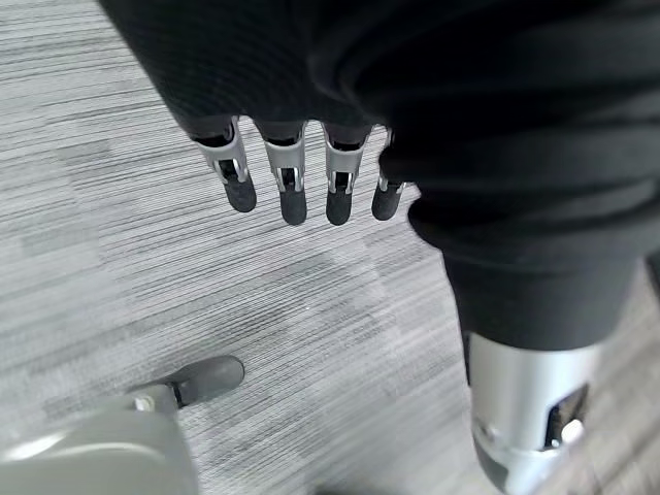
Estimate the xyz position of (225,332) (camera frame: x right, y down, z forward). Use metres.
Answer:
(-0.186, 0.111, 0.536)

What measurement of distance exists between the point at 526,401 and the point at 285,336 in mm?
518

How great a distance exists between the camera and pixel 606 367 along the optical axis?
29.23 inches

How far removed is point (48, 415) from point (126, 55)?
22.83 inches

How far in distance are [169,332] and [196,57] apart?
0.530 metres

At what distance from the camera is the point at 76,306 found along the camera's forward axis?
19.10 inches

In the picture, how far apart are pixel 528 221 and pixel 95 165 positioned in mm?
637

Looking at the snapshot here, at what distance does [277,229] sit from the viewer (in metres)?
0.579

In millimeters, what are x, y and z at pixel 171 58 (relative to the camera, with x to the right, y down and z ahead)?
(-33, -41, 64)

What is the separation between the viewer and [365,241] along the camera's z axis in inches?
24.54

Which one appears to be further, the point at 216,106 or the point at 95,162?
the point at 95,162

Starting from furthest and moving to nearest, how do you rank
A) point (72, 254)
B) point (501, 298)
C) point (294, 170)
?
point (72, 254) > point (294, 170) > point (501, 298)

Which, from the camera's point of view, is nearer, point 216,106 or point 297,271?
point 216,106

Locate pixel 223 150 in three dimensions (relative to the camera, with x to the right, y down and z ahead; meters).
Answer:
(-0.045, -0.045, 0.127)

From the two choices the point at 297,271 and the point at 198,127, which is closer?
the point at 198,127

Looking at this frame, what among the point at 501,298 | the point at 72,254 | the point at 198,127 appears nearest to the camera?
the point at 501,298

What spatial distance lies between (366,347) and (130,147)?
526 mm

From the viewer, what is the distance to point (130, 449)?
0.794 feet

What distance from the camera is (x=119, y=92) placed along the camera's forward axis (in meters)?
0.535

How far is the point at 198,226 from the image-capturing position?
54.3cm

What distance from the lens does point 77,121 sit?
513 mm

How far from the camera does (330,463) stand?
56.0 centimetres

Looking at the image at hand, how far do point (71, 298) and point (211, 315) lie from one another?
19.9 cm
